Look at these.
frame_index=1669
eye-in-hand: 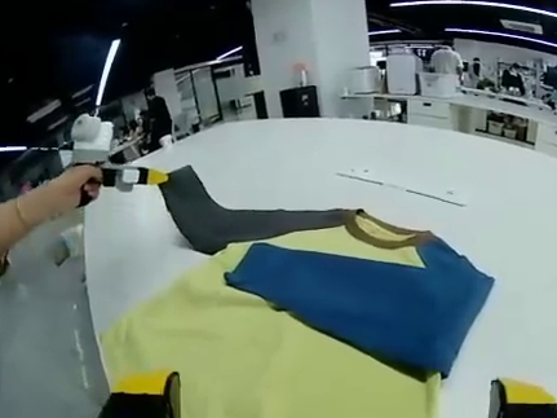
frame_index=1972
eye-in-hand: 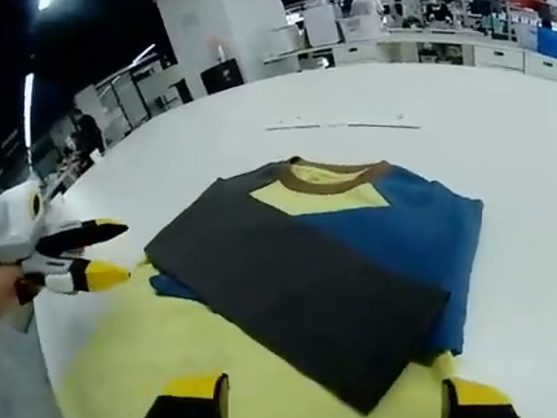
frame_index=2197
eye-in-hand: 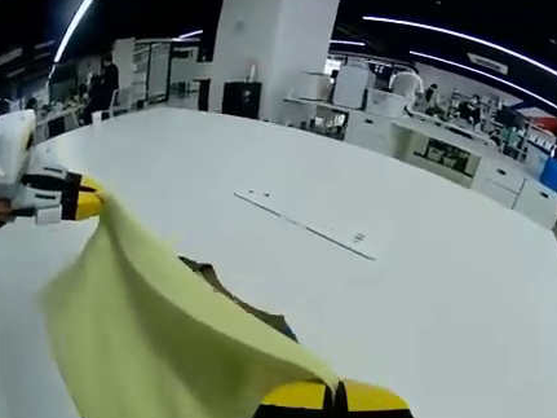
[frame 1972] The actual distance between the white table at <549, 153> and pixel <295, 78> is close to 0.810 m.
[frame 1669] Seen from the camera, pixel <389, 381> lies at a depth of 0.182 m.
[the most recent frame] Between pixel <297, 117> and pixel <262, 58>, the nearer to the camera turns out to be pixel <262, 58>.
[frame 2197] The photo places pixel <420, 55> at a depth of 4.690 m.
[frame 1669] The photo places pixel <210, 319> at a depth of 0.299 m.
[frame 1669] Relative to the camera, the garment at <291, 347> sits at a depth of 0.240 m.
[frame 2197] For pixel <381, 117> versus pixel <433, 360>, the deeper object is pixel <381, 117>.
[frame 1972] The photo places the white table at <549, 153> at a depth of 0.224 m.
